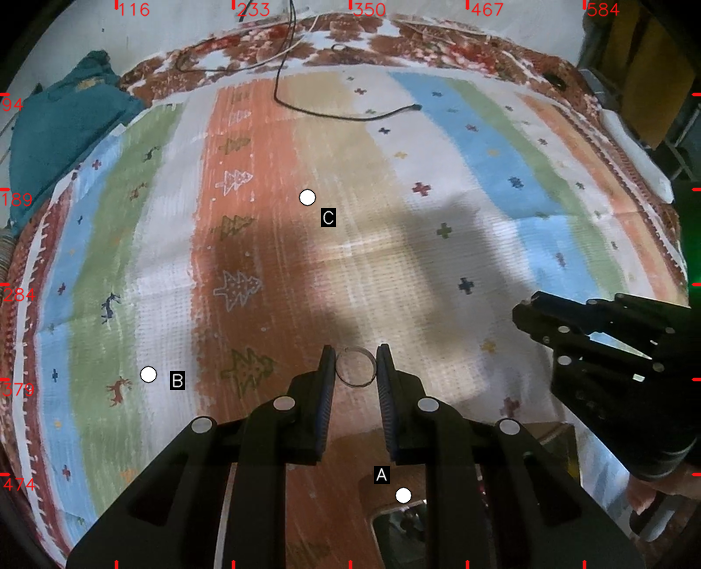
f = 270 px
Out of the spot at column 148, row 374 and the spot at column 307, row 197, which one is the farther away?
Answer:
spot at column 307, row 197
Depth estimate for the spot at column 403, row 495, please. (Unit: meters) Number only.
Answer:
0.112
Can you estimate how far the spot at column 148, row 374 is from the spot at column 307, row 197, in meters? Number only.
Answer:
0.221
